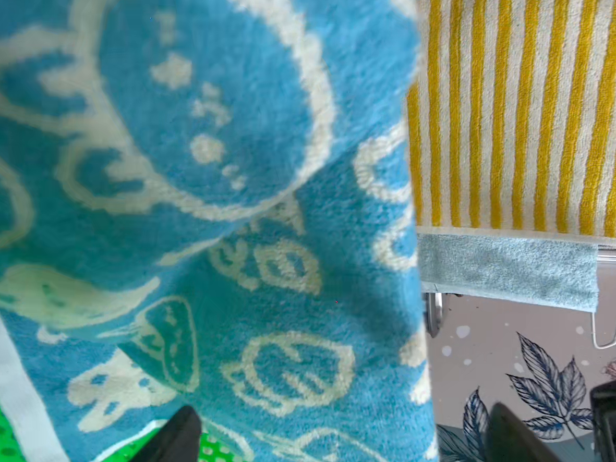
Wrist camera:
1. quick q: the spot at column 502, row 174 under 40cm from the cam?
yes
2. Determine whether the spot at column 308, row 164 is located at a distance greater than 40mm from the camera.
yes
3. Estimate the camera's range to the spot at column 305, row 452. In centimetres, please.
14.1cm
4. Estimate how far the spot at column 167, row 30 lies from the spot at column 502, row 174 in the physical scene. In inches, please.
10.6in
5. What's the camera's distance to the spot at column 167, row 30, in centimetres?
5.7cm
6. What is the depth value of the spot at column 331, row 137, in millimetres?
70mm
